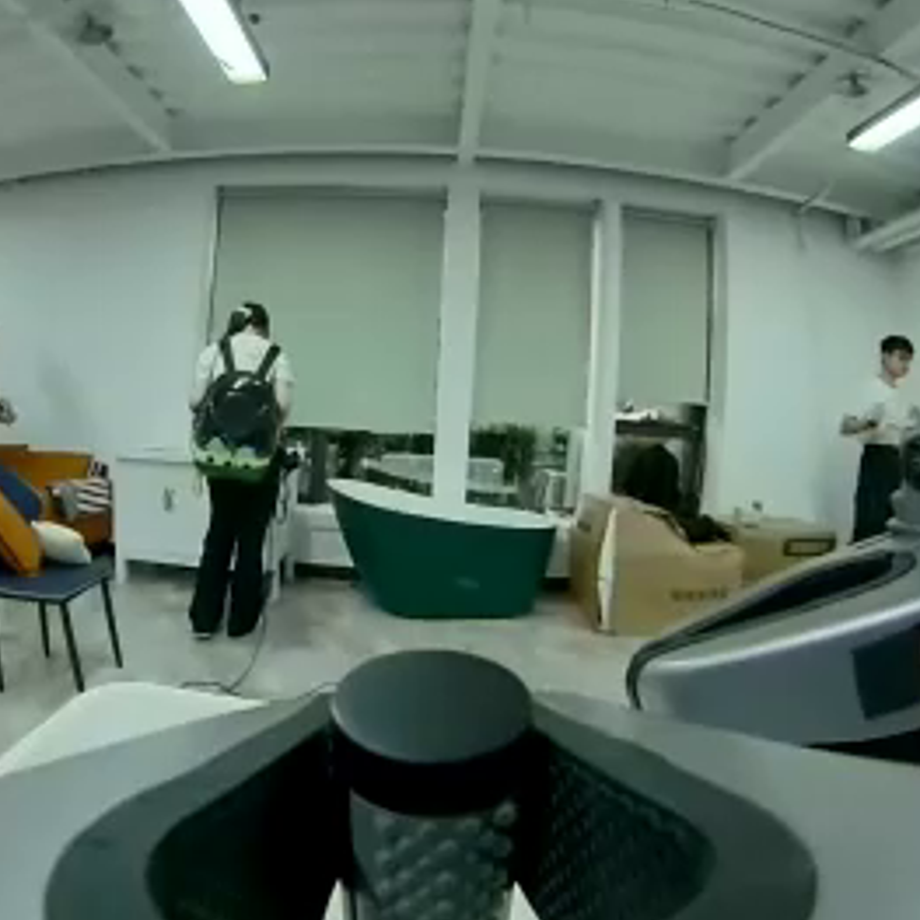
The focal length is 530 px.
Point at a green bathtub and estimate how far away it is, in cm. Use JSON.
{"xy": [428, 557], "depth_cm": 252.9}
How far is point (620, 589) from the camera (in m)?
2.48
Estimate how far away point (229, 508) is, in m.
2.17
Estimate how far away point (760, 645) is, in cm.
11.7
